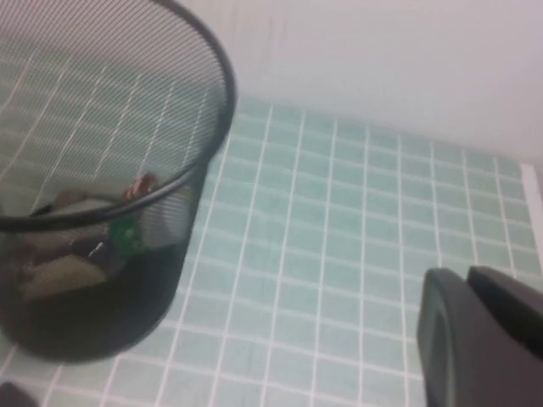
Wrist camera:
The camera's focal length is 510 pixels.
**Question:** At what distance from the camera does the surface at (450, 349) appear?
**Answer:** 8.3 cm

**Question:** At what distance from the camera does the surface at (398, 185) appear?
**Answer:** 70.4 cm

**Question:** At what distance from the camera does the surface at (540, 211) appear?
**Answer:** 71.5 cm

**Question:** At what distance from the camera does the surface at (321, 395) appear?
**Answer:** 52.2 cm

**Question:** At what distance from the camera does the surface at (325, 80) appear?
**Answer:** 67.8 cm

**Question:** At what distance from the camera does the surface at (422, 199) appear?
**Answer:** 69.6 cm

